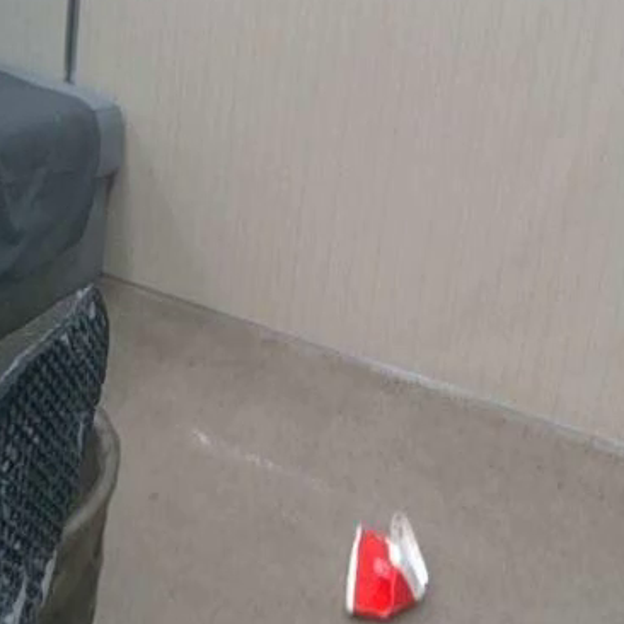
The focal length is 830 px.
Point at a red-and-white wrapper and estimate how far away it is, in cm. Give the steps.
Location: (389, 566)
Endpoints: (348, 566), (425, 566)
Size in pixels = 425 − 348 = 77 px
Real size ≈ 10.1 cm
Depth = focal length × real size / size in pixels = 830 × 10.1 / 77 = 108.9 cm
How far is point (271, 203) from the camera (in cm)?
161.8
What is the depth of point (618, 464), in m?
1.525
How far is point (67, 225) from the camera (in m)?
1.467
